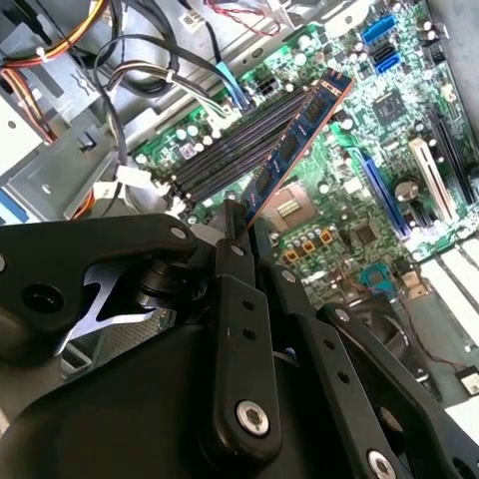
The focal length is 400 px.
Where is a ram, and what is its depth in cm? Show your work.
Position in the image: (298, 135)
Opposite edges: (246, 210), (340, 74)
Span in pixels = √((340 - 246)² + (210 - 74)²) = 165 px
Real span ≈ 5.8 cm
Distance = focal length × real span / span in pixels = 400 × 5.8 / 165 = 14.1 cm
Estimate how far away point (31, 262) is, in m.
0.078
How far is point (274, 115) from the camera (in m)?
0.308
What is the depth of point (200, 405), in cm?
6.9
